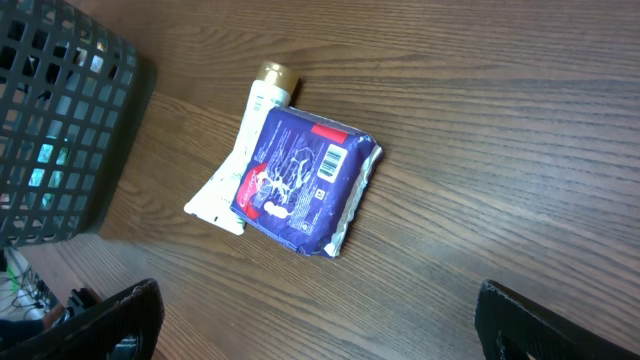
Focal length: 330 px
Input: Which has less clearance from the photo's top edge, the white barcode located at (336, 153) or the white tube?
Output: The white tube.
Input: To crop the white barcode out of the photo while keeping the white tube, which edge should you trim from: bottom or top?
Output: Bottom.
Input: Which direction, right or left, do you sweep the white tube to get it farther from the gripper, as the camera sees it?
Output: Left.
